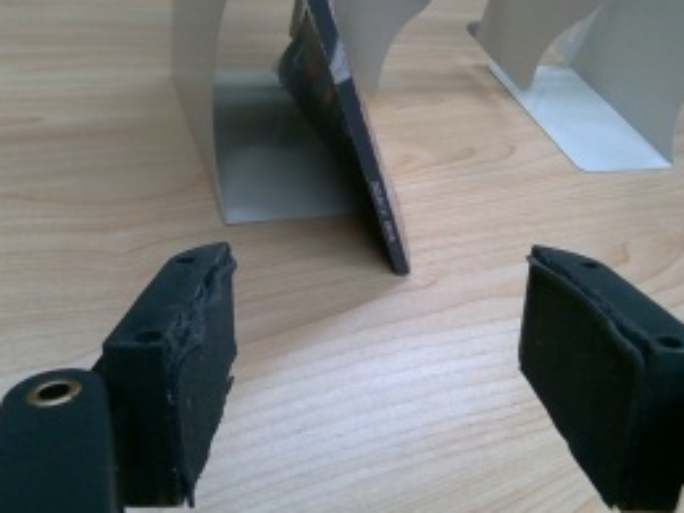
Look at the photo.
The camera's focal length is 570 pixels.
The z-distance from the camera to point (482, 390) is 244 millimetres.
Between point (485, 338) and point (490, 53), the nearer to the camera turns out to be point (485, 338).
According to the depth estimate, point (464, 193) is 337 millimetres from the camera.
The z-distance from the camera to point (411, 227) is 305 millimetres.
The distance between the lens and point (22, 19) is 356 millimetres.
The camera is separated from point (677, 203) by 384 millimetres.
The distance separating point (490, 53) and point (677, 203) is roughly 169 millimetres.
